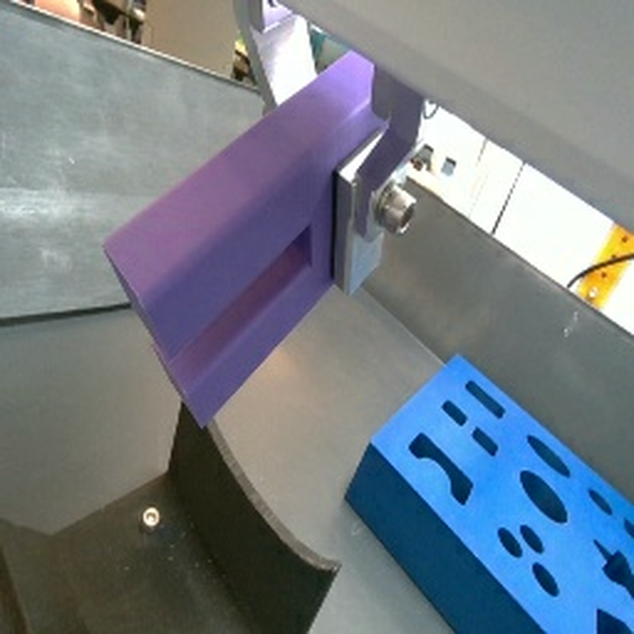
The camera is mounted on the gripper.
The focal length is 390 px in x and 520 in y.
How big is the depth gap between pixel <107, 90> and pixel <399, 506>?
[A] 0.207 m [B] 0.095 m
B

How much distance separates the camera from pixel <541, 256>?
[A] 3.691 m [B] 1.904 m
B

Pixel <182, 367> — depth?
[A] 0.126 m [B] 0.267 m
A

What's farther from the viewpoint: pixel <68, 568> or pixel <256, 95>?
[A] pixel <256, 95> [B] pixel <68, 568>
A

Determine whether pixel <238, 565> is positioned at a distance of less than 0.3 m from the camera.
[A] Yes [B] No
A

